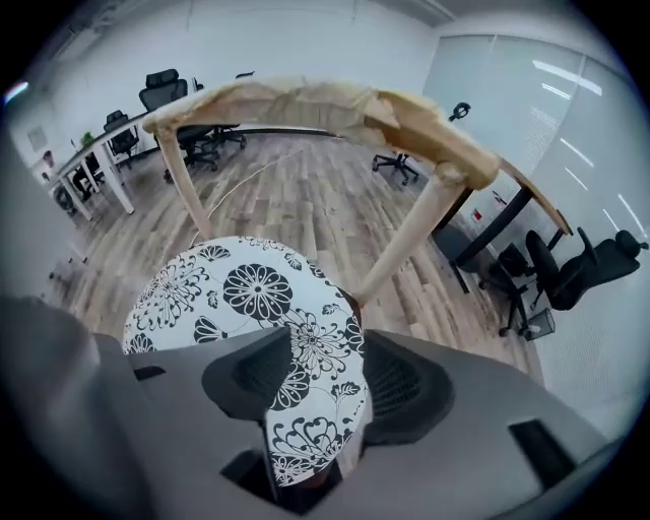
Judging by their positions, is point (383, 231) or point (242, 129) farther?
point (242, 129)

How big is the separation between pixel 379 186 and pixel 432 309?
124.3cm

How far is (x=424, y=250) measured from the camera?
97.4cm

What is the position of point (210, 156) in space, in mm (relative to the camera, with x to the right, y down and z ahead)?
(-1462, -1268, 1479)

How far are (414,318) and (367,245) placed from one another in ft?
1.620

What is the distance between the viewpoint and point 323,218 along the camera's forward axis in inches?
40.44

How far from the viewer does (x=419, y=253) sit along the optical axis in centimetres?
94.9

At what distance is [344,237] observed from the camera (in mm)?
950

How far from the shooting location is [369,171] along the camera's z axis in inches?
65.50

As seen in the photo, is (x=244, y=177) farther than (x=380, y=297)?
Yes

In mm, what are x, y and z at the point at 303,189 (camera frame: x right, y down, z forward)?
(-193, -563, 1217)

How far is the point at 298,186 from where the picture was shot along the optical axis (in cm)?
124.0

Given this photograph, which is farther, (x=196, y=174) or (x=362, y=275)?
(x=196, y=174)

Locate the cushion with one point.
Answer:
[235, 296]

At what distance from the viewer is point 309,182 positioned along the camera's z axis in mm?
1305

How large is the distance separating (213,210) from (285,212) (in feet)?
1.797

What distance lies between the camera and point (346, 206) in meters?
1.149

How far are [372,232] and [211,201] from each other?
4.079 feet

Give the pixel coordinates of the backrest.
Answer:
[304,107]
